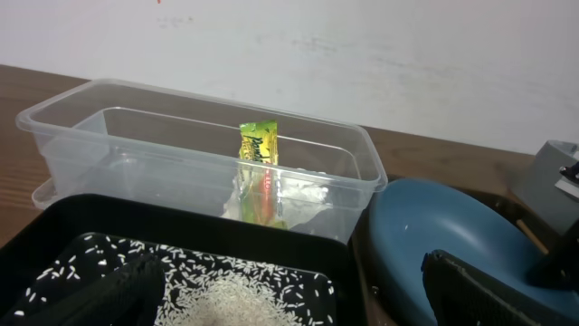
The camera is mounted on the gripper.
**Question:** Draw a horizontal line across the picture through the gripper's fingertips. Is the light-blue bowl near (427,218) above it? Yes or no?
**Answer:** yes

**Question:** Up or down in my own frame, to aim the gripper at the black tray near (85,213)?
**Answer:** down

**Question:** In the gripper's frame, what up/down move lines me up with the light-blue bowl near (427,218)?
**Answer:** 15.2 centimetres down

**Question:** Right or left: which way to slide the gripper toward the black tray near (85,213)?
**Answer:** left

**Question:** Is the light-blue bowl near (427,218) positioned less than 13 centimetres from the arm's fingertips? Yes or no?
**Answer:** no

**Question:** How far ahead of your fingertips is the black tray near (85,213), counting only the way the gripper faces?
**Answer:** 14.5 centimetres

